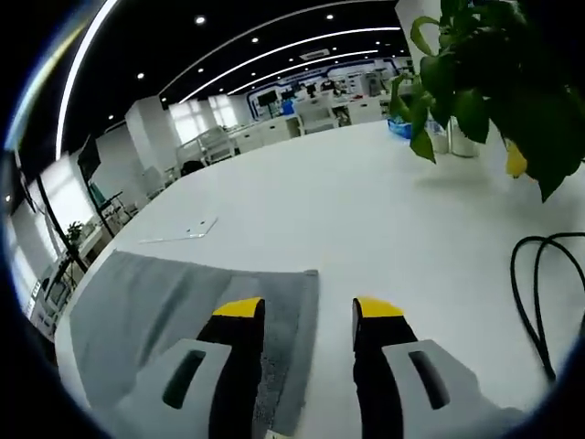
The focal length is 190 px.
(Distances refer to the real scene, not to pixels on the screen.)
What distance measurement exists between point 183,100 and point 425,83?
6.632 metres

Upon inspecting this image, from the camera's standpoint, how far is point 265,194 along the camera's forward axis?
38.9 cm

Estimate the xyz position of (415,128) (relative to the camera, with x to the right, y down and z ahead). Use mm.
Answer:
(160, -121, 221)

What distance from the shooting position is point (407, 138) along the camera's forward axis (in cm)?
43.8

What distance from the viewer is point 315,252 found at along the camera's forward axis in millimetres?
213

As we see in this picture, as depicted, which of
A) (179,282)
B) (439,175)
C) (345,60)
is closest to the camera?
(179,282)

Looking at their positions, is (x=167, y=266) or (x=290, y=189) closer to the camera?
(x=167, y=266)

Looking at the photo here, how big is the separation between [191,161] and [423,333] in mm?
2875

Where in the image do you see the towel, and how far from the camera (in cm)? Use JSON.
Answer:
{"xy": [164, 306], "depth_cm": 19.2}

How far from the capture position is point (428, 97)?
7.15 inches

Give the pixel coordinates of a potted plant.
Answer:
[498, 82]

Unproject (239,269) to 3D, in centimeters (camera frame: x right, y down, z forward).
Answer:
(-7.8, 6.8, 22.4)

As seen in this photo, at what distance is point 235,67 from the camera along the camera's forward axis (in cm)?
394.7

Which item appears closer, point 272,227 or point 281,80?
point 272,227

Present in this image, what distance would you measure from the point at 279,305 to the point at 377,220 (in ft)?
0.494

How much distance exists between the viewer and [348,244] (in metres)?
0.208

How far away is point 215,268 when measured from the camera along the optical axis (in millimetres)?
236

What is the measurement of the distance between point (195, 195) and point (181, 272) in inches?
15.57

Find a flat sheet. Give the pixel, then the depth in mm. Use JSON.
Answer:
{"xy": [178, 231], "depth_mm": 375}

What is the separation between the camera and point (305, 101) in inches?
88.42
